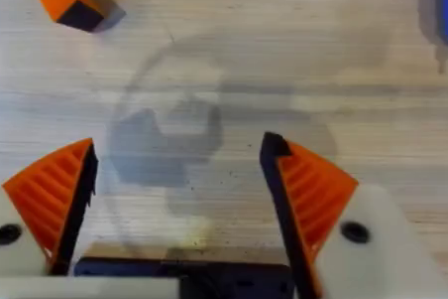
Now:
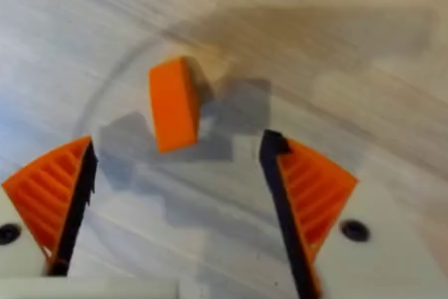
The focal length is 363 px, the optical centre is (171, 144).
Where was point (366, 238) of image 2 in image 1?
on the gripper
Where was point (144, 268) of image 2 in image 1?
[132, 186]
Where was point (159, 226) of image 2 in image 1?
[127, 141]
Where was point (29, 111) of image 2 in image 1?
out of view
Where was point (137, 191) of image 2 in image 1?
[94, 117]
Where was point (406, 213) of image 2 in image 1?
[324, 29]
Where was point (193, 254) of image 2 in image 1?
[167, 152]
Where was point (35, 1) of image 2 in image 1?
out of view
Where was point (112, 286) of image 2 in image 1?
on the gripper
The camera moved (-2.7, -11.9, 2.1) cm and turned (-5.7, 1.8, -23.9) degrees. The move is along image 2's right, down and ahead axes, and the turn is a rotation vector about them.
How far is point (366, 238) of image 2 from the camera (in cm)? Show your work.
In image 1: it moves with the camera, so can't triangulate
Depth by eye ≈ 11.2 cm
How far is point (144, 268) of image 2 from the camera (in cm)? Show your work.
In image 1: (132, 186)
Lens distortion: small
Corrected for the turn = (132, 186) rotated by (5.7, -1.8, 23.9) degrees = (115, 129)
Disparity in y = 129 - 268 = -139 px
Pixels from centre = 129 - 144 = -15 px
Depth = (focal length × move down - pixels from centre × move ahead) / disparity = (363 × (-11.9) - (-15) × 2.1) / (-139) = (-4319.7 - (-31.5)) / (-139) = -4288.2 / (-139) = 30.9 cm
